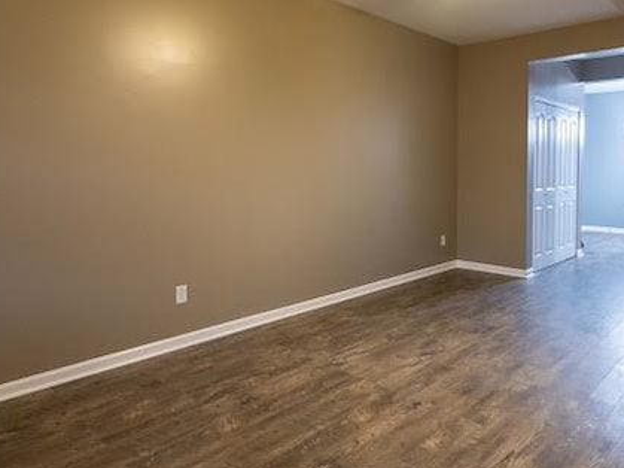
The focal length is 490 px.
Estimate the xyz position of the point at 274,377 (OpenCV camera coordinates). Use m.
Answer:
(-0.21, 0.85, 3.05)

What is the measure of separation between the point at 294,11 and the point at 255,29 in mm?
442

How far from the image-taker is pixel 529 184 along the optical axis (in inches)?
209

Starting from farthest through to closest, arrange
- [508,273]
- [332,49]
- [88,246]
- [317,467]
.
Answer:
[508,273], [332,49], [88,246], [317,467]

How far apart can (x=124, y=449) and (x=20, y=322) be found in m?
1.05

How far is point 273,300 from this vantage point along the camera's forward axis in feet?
13.4

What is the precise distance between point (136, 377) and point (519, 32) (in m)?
4.81

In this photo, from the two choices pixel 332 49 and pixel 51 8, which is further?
pixel 332 49

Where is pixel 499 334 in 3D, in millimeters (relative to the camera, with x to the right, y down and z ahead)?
(1420, 751, 3632)

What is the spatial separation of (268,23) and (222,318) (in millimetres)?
2300

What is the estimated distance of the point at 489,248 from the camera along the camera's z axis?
5.66 metres

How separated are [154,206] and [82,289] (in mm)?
647

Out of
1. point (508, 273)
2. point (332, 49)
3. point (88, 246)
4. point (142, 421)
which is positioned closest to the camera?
point (142, 421)

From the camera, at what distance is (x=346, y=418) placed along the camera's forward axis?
2552 millimetres

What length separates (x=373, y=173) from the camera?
479 cm

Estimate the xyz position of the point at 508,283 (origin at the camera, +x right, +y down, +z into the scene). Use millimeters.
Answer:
(2113, 530, 5106)

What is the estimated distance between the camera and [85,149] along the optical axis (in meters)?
3.03

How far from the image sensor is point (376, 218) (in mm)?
4886

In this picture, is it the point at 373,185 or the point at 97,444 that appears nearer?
the point at 97,444

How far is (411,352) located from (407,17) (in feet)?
10.4

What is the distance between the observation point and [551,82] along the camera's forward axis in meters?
5.52

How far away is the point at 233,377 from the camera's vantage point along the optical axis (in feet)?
10.1
